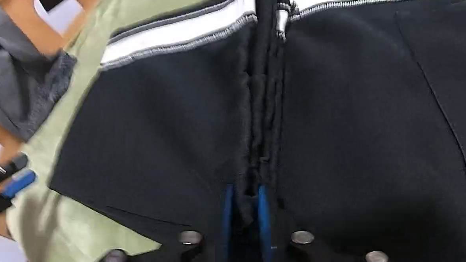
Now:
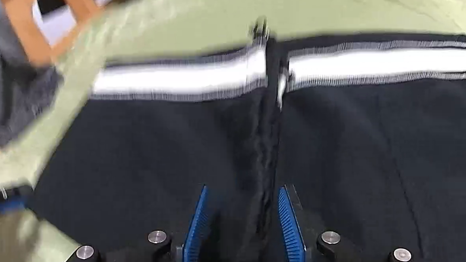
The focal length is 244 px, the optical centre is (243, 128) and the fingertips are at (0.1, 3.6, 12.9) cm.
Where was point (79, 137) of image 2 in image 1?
[93, 107]
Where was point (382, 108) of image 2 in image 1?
[401, 25]
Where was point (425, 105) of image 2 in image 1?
[449, 21]
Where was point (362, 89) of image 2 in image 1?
[376, 8]
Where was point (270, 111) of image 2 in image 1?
[263, 46]
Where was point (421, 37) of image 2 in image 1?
out of view
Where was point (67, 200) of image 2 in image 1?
[84, 171]
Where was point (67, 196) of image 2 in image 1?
[84, 167]
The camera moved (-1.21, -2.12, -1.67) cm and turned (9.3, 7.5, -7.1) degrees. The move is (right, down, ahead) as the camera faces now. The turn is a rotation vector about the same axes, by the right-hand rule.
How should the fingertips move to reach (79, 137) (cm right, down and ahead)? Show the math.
In image 1: (93, 107)
Lens distortion: too large to triangulate
Estimated depth ≈ 25.8 cm
Right of the camera ≈ -20.8 cm
Down from the camera ≈ 1.1 cm
From the fingertips = (right, down, depth) - fingertips = (-20.8, 1.1, 25.8) - (0.1, 3.6, 12.9) = (-20.9, -2.5, 12.9) cm
Would closing now pinch that exact spot? no
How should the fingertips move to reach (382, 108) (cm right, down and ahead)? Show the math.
In image 1: (401, 25)
Lens distortion: too large to triangulate
Estimated depth ≈ 18.0 cm
Right of the camera ≈ 11.6 cm
Down from the camera ≈ -1.7 cm
From the fingertips = (right, down, depth) - fingertips = (11.6, -1.7, 18.0) - (0.1, 3.6, 12.9) = (11.5, -5.3, 5.1) cm
Would closing now pinch that exact spot? no
